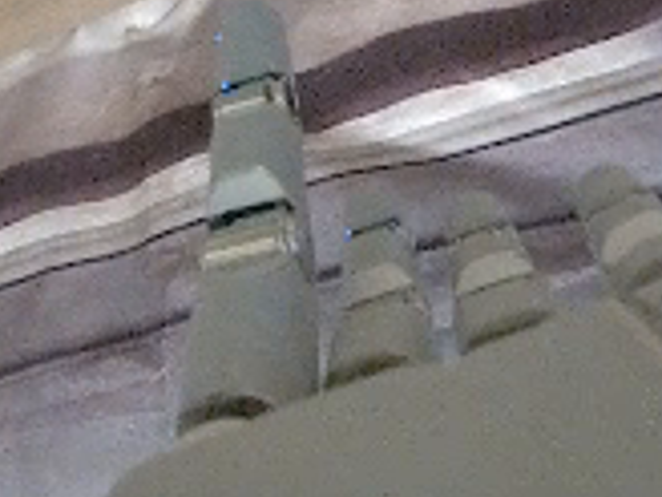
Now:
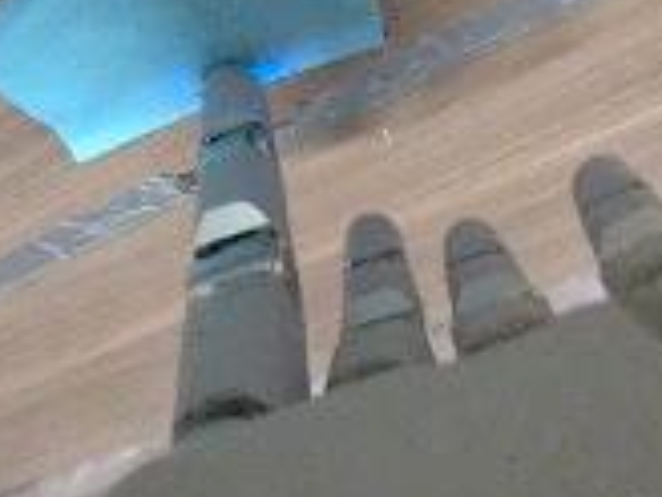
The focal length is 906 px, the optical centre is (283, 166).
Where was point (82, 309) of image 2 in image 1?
out of view
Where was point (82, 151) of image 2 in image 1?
out of view
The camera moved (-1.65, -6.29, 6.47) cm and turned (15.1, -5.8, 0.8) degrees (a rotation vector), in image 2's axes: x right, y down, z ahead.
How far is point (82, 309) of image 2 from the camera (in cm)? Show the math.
In image 1: out of view, so can't triangulate
Estimated depth ≈ 31.2 cm
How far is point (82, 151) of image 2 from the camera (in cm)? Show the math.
In image 1: out of view, so can't triangulate
Estimated depth ≈ 21.1 cm
